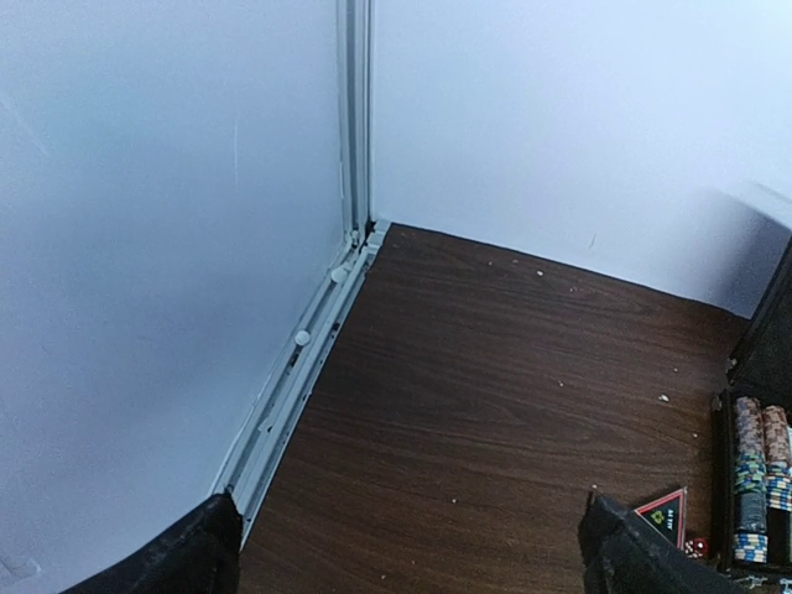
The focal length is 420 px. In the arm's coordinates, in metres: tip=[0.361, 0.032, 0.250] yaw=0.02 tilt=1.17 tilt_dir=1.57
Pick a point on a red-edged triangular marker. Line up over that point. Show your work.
Red-edged triangular marker: pixel (663, 512)
Where the gripper would land: (389, 590)
Offset right in the picture: about 0.250 m
Offset up in the picture: about 0.046 m
Picture right, in the arm's axes = (cos(yaw), sin(yaw)) = (cos(0.02), sin(0.02)) = (1.000, 0.020)
Picture up, in the arm's axes = (-sin(yaw), cos(yaw)) = (-0.020, 1.000)
Move = offset right * picture right + offset up * picture up = 0.250 * (1.000, 0.020) + 0.046 * (-0.020, 1.000) = (0.249, 0.051) m
Goal = tip + move = (0.361, 0.032) + (0.249, 0.051) = (0.610, 0.083) m
Distance to move = sqrt(0.249^2 + 0.051^2) = 0.254 m
Lined up already (within 0.02 m)? 0.254 >= 0.02, so no
